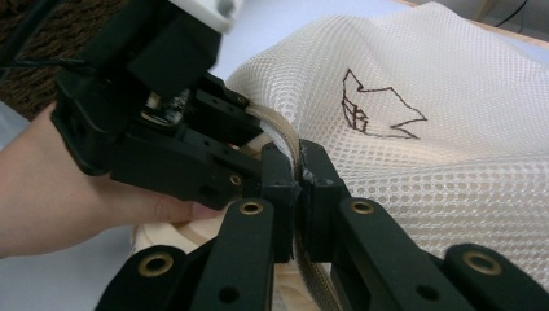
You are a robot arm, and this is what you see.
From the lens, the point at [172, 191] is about 123 mm away.
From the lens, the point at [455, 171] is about 110 mm away.
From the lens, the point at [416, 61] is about 262 mm away.
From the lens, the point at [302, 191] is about 89 mm away.
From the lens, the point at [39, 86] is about 269 mm away.
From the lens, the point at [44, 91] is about 274 mm away.
